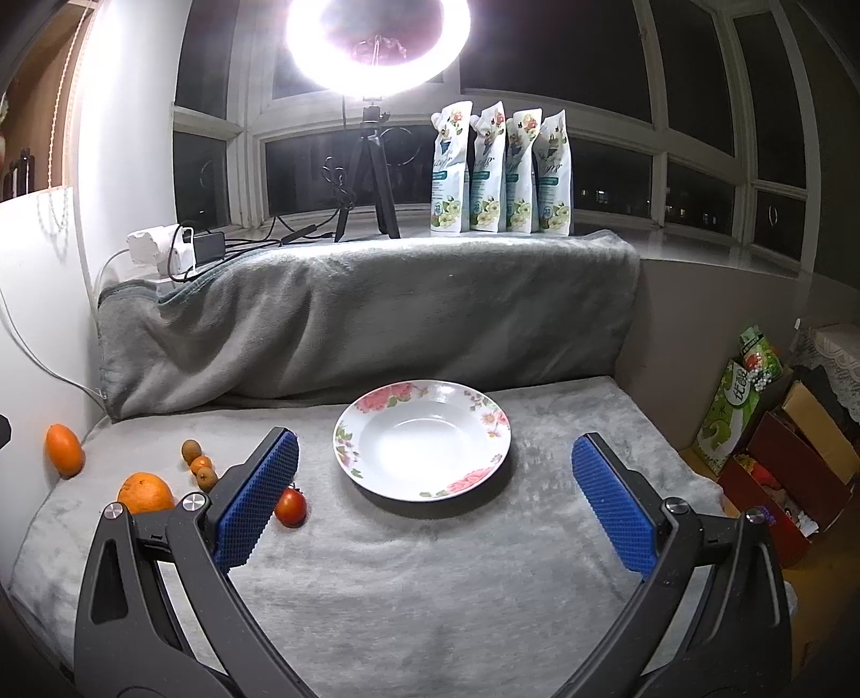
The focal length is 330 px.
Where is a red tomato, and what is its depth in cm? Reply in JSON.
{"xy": [291, 510], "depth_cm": 24.4}
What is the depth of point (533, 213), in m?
0.523
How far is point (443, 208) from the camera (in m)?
0.521
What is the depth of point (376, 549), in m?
0.233
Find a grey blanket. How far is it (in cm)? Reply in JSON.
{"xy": [306, 323], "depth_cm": 37.2}
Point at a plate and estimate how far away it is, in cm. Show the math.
Position in the image: (416, 440)
Edge pixels: (332, 444), (510, 437)
Span in the image = √((510 - 332)² + (444 - 437)²) = 178 px
True span ≈ 17.8 cm
Depth = focal length · true span / span in the image = 330 · 17.8 / 178 = 33.0 cm
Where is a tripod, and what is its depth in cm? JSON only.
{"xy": [368, 151], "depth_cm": 41.0}
